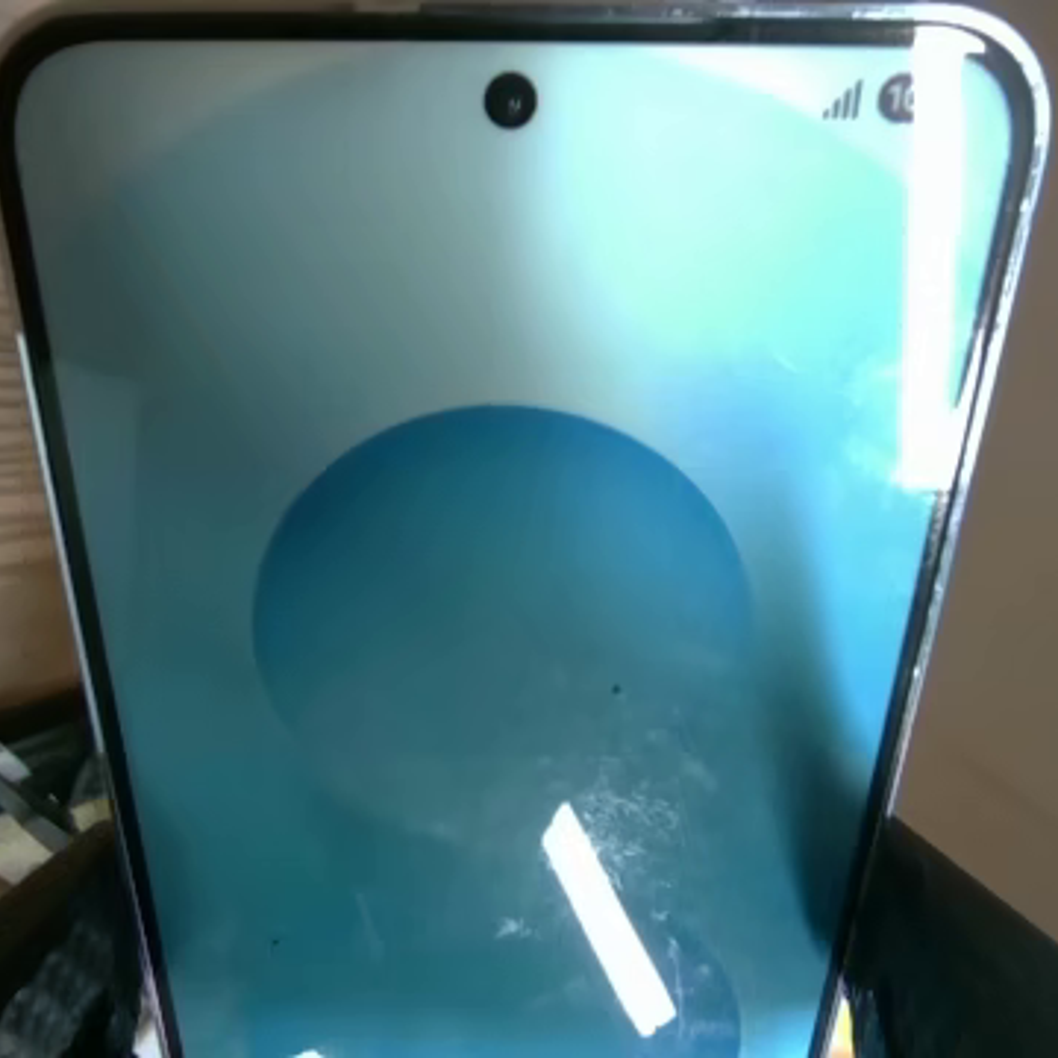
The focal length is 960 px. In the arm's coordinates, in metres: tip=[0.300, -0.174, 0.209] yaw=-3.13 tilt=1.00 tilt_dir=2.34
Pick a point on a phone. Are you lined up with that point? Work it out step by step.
Phone: at (512, 289)
Spot straight below the gripper: (483, 868)
Error right in the picture ≈ 0.027 m
Error up in the picture ≈ 0.046 m
Picture right, in the arm's axes = (cos(yaw), sin(yaw)) = (cos(-3.13), sin(-3.13)) = (-1.000, -0.012)
Picture up, in the arm's axes = (-sin(yaw), cos(yaw)) = (0.012, -1.000)
Move = error right × picture right + error up × picture up = 0.027 × (-1.000, -0.012) + 0.046 × (0.012, -1.000) = (-0.026, -0.046) m
Target = tip + move = (0.300, -0.174) + (-0.026, -0.046) = (0.274, -0.220) m
Length of the move = √((-0.026)² + (-0.046)²) = 0.053 m
Lined up (within 0.02 m)? 0.053 ≥ 0.02, so no
